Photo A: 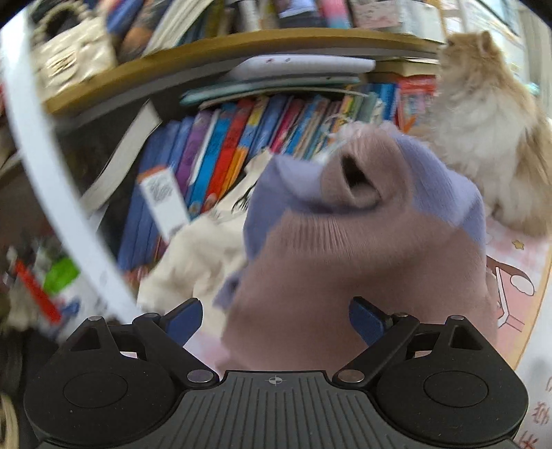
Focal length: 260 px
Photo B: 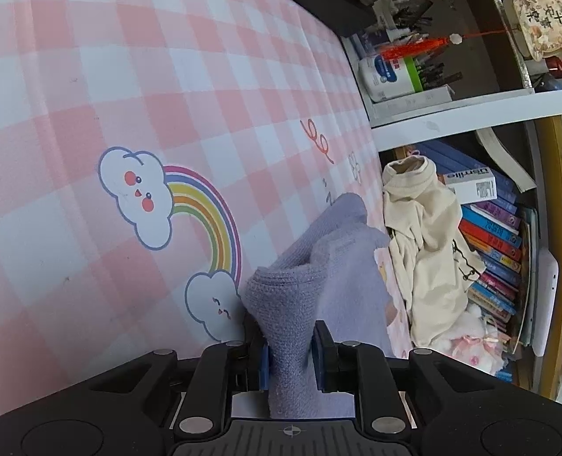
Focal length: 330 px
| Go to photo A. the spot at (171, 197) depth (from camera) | 299 millimetres |
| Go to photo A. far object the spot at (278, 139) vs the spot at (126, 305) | The spot at (278, 139) |
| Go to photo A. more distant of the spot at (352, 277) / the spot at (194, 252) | The spot at (194, 252) |
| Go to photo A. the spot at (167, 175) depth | 288 millimetres |
